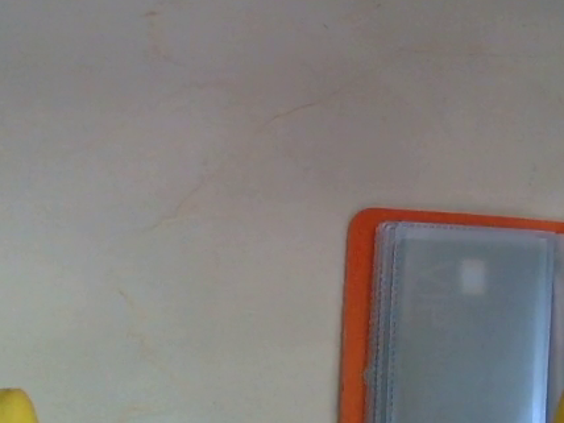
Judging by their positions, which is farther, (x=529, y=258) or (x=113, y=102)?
(x=529, y=258)

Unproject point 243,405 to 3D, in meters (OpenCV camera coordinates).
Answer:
(-0.011, 0.056, 0.149)

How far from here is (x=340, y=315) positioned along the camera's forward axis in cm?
15.8

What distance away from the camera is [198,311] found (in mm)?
147

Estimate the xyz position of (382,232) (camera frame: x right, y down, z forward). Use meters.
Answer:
(0.031, 0.007, 0.160)

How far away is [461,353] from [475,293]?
0.019 meters

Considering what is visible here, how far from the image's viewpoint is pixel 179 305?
0.477 ft

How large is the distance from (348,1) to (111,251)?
10.5 cm

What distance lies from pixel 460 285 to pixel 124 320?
101 mm

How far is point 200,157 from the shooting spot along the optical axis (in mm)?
149

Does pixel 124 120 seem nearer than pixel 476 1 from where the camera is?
Yes

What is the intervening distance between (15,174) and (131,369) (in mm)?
60

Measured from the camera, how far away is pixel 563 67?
0.610 feet

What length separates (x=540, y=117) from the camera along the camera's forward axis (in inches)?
7.16

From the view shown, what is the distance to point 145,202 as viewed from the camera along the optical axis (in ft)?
0.473

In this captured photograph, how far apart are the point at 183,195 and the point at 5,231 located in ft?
0.154

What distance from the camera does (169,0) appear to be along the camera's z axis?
14.9 centimetres

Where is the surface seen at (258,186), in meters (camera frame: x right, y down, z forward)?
(-0.007, -0.007, 0.153)

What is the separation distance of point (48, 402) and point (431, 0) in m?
0.168

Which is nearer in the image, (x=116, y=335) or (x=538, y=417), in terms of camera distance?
(x=116, y=335)

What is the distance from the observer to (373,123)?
0.164 metres
